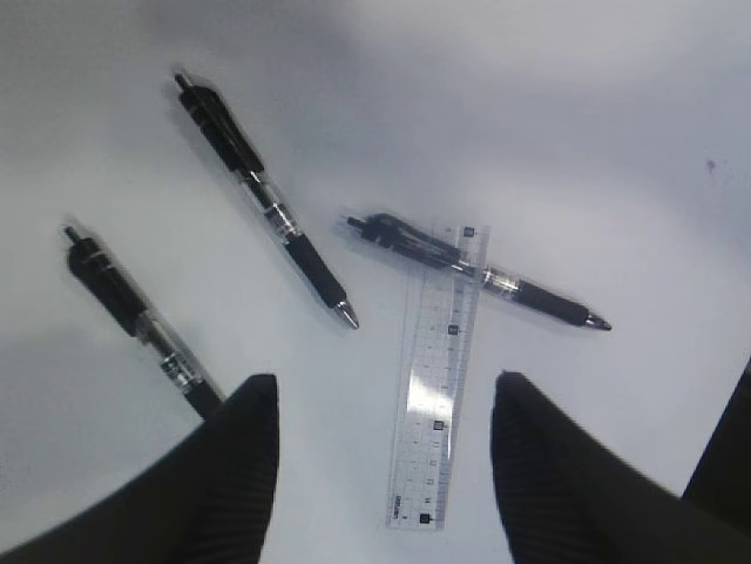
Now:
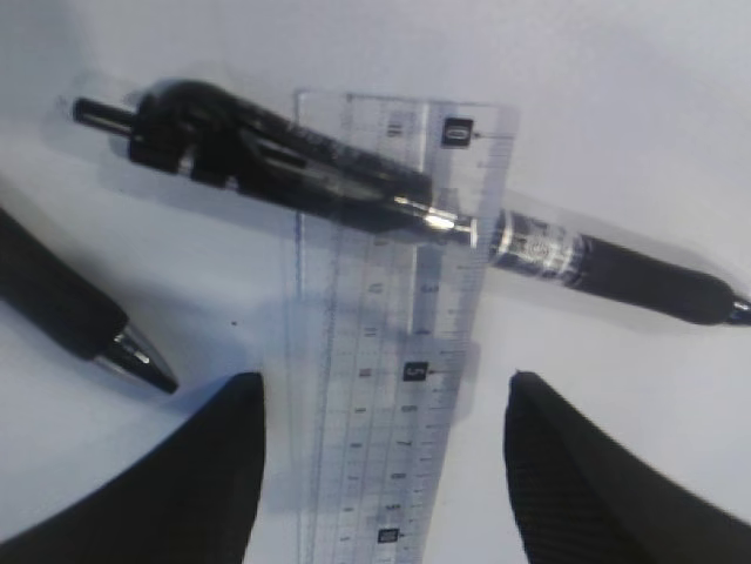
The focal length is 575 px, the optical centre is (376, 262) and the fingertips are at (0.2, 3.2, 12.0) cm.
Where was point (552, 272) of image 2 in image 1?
[506, 291]
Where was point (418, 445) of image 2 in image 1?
[453, 370]
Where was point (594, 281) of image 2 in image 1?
[523, 298]
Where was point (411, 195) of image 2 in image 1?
[452, 254]
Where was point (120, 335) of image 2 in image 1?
[342, 302]
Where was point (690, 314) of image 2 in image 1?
[568, 319]
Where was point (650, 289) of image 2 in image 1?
[549, 305]
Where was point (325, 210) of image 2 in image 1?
[421, 259]
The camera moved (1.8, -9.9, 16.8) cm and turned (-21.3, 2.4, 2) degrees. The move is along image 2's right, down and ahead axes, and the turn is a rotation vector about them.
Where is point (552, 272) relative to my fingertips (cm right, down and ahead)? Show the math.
In image 1: (506, 291)
Lens distortion: small
With the camera's turn undone = (506, 291) rotated by (21.3, -2.4, -2) degrees = (484, 67)
Parallax in y = 67 − 272 = -205 px
Pixels from centre = 67 − 262 = -195 px
Depth = (focal length × move down − pixels from centre × move ahead) ÷ parallax = (575 × (-9.9) − (-195) × 16.8) ÷ (-205) = (-5692.5 − (-3276)) ÷ (-205) = -2416.5 ÷ (-205) = 11.8 cm
Right of the camera = (x − centre x) × depth ÷ focal length = (552 − 376) × 11.8 ÷ 575 = 3.6 cm
Down from the camera = (y − centre y) × depth ÷ focal length = (272 − 262) × 11.8 ÷ 575 = 0.2 cm
From the fingertips = (right, down, depth) − fingertips = (3.6, 0.2, 11.8) − (0.2, 3.2, 12.0) = (3.4, -3.0, -0.2) cm
Between the fingers? no
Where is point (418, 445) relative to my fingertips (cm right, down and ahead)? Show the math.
In image 1: (453, 370)
Lens distortion: small
With the camera's turn undone = (453, 370) rotated by (21.3, -2.4, -2) degrees = (428, 151)
Parallax in y = 151 − 445 = -294 px
Pixels from centre = 151 − 262 = -111 px
Depth = (focal length × move down − pixels from centre × move ahead) ÷ parallax = (575 × (-9.9) − (-111) × 16.8) ÷ (-294) = (-5692.5 − (-1864.8)) ÷ (-294) = -3827.7 ÷ (-294) = 13.0 cm
Right of the camera = (x − centre x) × depth ÷ focal length = (418 − 376) × 13.0 ÷ 575 = 0.9 cm
Down from the camera = (y − centre y) × depth ÷ focal length = (445 − 262) × 13.0 ÷ 575 = 4.1 cm
From the fingertips = (right, down, depth) − fingertips = (0.9, 4.1, 13.0) − (0.2, 3.2, 12.0) = (0.7, 0.9, 1.0) cm
Between the fingers? maybe
